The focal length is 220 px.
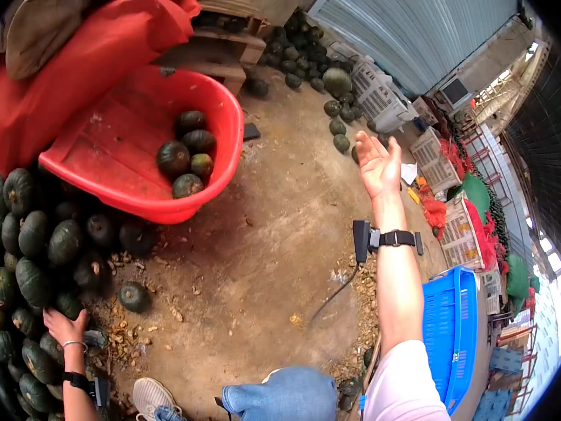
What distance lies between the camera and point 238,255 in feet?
2.04

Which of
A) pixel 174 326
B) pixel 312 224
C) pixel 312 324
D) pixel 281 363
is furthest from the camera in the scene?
pixel 312 224

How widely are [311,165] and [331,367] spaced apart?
32.73 inches

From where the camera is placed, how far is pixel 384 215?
1.103 ft

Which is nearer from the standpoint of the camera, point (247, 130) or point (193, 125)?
point (193, 125)

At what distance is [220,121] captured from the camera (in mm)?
599

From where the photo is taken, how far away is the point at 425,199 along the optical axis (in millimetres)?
1496

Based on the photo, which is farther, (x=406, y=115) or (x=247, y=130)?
(x=406, y=115)

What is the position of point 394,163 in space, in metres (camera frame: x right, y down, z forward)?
(0.206, -0.083, 0.344)

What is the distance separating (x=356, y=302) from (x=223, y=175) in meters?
0.70

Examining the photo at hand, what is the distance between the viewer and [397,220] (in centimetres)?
32.1

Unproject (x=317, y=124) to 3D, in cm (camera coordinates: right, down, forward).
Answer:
(20.5, -47.1, 111.1)

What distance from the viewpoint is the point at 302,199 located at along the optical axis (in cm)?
83.6

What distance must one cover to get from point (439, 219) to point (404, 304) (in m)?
1.57

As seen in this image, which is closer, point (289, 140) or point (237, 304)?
point (237, 304)

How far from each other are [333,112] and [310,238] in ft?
2.75

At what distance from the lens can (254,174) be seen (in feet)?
2.54

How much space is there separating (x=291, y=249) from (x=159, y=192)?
0.46m

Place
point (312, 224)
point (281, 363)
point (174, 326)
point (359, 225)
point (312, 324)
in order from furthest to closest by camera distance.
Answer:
point (312, 224), point (312, 324), point (281, 363), point (174, 326), point (359, 225)

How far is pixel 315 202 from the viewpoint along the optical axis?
2.837 feet

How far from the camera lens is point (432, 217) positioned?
142.1 cm

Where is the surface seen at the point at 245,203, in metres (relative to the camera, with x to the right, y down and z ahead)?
(-0.115, -0.023, 0.709)

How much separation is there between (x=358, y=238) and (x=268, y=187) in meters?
0.50
